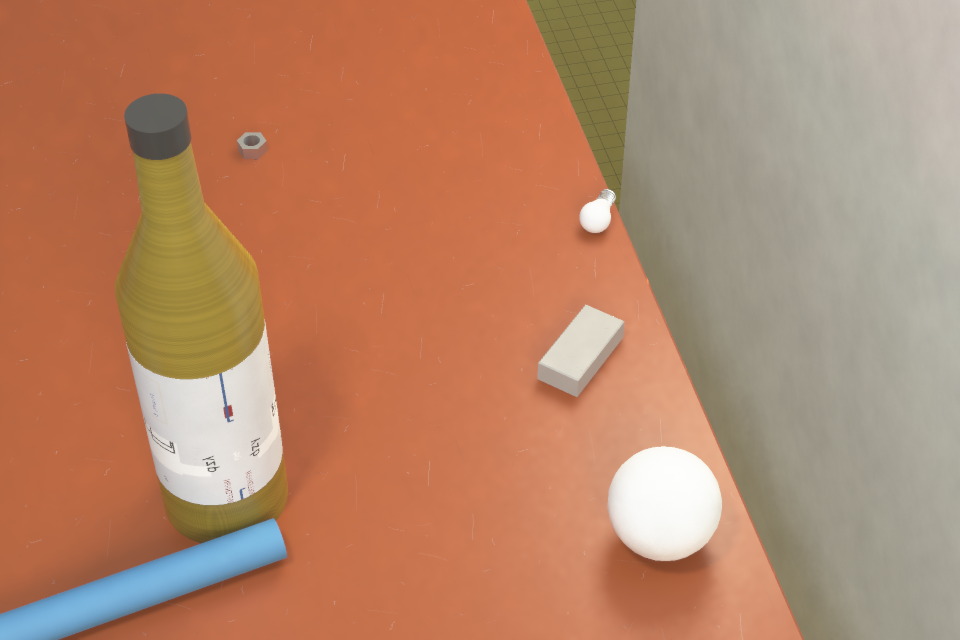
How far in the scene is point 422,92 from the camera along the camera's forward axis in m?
1.280

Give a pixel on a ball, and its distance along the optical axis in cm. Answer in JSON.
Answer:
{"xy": [664, 503], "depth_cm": 92.9}

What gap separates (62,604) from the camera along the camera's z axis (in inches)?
36.35

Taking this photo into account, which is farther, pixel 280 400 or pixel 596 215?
pixel 596 215

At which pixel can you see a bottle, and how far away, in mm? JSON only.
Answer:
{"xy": [197, 341], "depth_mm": 854}

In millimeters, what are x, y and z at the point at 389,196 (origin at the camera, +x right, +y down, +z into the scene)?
(-66, -90, 1197)

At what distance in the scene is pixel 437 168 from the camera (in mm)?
1218

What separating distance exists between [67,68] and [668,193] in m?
0.708

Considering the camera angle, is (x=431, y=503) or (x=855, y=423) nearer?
(x=431, y=503)

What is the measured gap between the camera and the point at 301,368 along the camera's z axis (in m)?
1.080

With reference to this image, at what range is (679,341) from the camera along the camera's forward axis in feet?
5.973

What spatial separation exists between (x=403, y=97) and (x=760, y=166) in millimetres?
367

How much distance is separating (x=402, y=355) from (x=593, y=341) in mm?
127

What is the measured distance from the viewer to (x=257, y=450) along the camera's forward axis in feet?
3.077

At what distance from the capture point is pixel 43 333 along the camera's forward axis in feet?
3.617

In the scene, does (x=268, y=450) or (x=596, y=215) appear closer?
(x=268, y=450)

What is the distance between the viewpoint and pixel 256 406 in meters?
0.915

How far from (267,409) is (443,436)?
0.490 ft

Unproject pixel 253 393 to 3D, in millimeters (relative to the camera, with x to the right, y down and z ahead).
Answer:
(-125, 41, 906)
